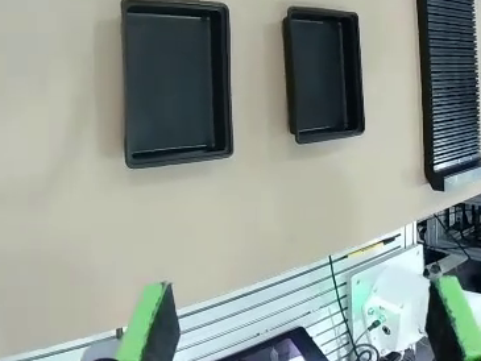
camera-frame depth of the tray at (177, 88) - 55.9 cm
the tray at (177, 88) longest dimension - 18.9 cm
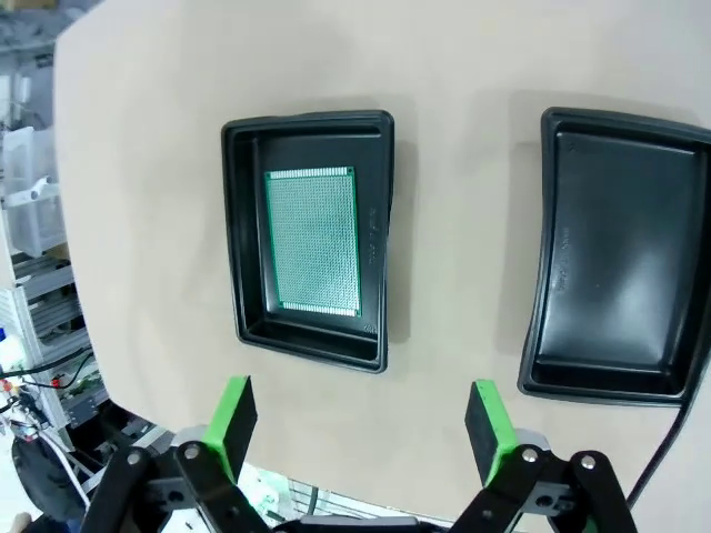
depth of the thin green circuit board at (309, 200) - 30.9 cm
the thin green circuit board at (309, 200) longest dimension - 12.0 cm
